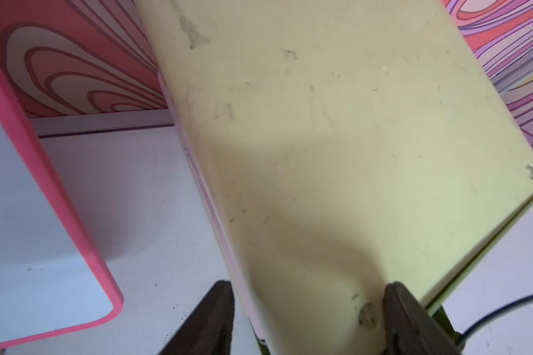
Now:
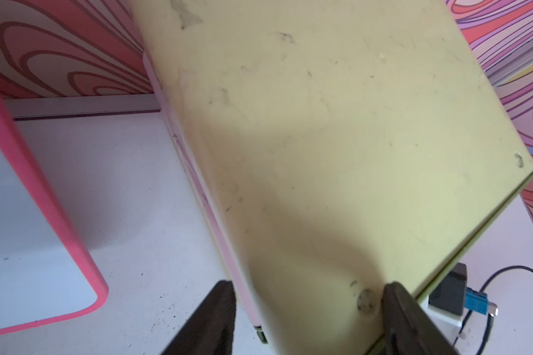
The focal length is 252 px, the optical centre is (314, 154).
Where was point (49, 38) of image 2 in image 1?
[71, 60]
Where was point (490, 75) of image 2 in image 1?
[500, 80]
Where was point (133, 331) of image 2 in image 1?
[146, 341]
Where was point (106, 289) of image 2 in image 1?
[122, 299]
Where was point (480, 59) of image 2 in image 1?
[488, 64]
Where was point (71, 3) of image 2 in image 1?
[91, 27]
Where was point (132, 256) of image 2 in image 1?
[146, 267]
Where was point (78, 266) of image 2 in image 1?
[94, 277]
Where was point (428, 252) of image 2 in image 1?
[435, 261]
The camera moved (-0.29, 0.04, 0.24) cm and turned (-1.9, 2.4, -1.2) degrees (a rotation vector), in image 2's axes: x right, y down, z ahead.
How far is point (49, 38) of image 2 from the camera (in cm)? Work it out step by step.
Match in image 1: (71, 60)
Lens distortion: small, but non-square pixels can throw off triangulation
Depth by eye ≈ 22.4 cm
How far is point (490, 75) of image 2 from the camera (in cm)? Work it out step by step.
Match in image 1: (500, 80)
Lens distortion: small
Corrected for the turn = (500, 80) rotated by (1.9, -2.4, 1.2) degrees = (487, 77)
Shift in x = 487 - 490 = -3 px, too small to triangulate
Depth by eye ≈ 57.9 cm
